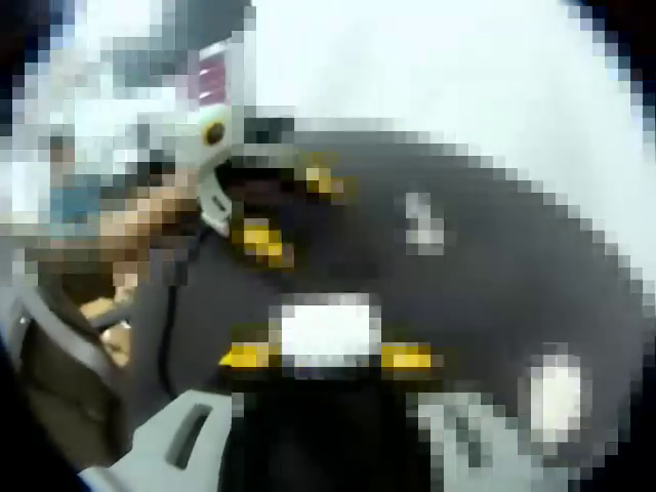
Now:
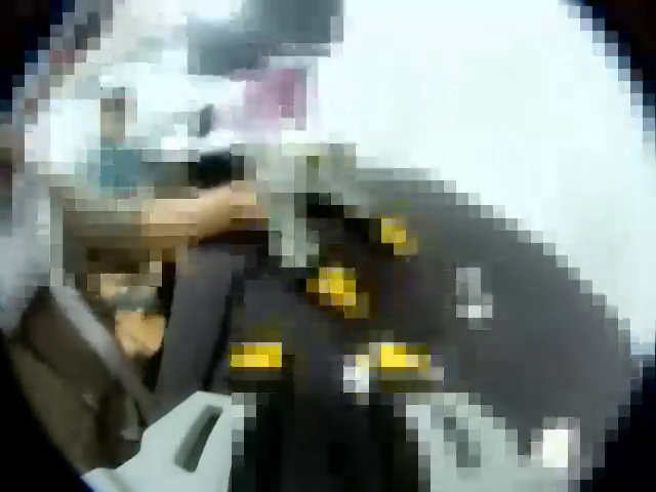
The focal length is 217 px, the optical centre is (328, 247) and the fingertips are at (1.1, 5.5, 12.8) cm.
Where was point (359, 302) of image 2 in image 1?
[285, 252]
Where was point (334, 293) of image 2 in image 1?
[259, 243]
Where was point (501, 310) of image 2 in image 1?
[455, 233]
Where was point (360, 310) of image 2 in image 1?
[286, 259]
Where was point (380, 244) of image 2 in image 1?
[311, 195]
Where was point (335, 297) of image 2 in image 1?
[260, 248]
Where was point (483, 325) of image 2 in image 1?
[435, 250]
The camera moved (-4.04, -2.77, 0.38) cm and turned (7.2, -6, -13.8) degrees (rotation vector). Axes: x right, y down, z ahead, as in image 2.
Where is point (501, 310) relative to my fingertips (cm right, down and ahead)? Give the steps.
Same point in image 1: (455, 233)
Lens distortion: too large to triangulate
Depth ~ 18.7 cm
Right of the camera ~ 20.3 cm
Down from the camera ~ 7.4 cm
Offset = (right, down, depth) - fingertips = (20.3, 7.4, 18.7) - (1.1, 5.5, 12.8) = (19.2, 1.9, 5.9) cm
Would the fingertips close on that exact spot? no
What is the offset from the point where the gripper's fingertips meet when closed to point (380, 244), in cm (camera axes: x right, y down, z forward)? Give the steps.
Same point in image 1: (311, 195)
Lens distortion: small
Corrected for the turn = (311, 195) rotated by (-7.2, 6, 13.8) degrees = (343, 223)
Shift in x = 343 - 380 = -37 px
Pixels from centre = 343 - 328 = 15 px
Depth = (focal length * move right - pixels from centre * move ahead) / shift = (217 * (-4.04) - 15 * 0.38) / (-37) = (-876.68 - 5.7) / (-37) = -882.38 / (-37) = 23.8 cm
Right of the camera ~ 5.9 cm
Down from the camera ~ -0.3 cm
Offset = (right, down, depth) - fingertips = (5.9, -0.3, 23.8) - (1.1, 5.5, 12.8) = (4.8, -5.8, 11.0) cm
Would the fingertips close on that exact spot? no
